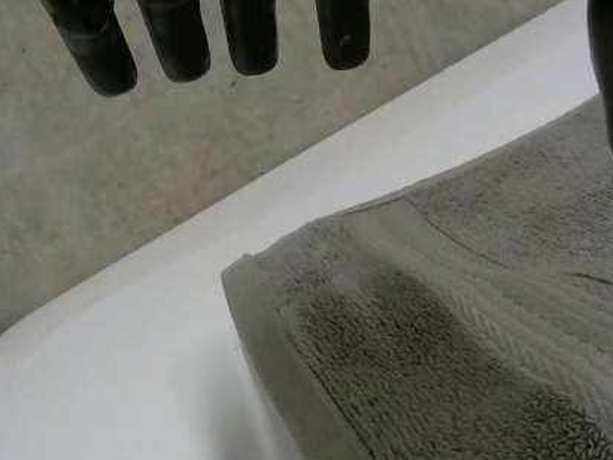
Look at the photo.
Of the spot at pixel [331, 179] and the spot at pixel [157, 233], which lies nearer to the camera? The spot at pixel [331, 179].
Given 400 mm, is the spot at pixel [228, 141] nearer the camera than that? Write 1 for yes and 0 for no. 0
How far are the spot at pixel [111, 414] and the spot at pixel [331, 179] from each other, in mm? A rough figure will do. ~273 mm.
